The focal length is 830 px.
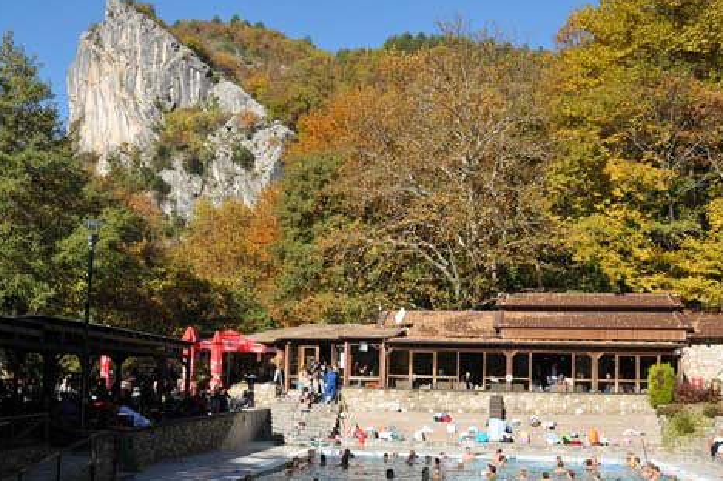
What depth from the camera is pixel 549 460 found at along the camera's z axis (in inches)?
1050

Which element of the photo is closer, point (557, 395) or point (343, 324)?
point (557, 395)

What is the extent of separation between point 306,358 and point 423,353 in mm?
6358

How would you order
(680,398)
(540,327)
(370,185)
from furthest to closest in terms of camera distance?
1. (370,185)
2. (540,327)
3. (680,398)

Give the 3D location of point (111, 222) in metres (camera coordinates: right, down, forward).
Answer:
(-10.67, -0.76, 35.33)

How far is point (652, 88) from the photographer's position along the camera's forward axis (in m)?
45.4

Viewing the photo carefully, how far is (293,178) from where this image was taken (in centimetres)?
5192

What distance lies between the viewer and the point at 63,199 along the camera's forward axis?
1395 inches

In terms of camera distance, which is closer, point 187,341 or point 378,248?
point 187,341

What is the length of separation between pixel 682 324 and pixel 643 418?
22.8 feet

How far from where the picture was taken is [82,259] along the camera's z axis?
33.1m

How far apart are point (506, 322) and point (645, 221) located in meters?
11.2

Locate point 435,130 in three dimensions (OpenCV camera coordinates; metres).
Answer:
(4.07, -6.07, 46.63)

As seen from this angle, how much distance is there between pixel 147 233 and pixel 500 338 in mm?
22571

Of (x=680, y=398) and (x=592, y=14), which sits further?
(x=592, y=14)

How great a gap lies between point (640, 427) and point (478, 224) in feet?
49.9

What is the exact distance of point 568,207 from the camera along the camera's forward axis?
49326 mm

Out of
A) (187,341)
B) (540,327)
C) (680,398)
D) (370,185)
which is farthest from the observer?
(370,185)

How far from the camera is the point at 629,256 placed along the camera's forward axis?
1765 inches

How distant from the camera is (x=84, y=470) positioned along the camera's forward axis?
54.7ft

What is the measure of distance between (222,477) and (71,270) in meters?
17.0

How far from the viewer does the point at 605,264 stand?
44293 mm

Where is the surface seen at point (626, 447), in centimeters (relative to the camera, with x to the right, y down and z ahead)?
(933, 731, 2945)
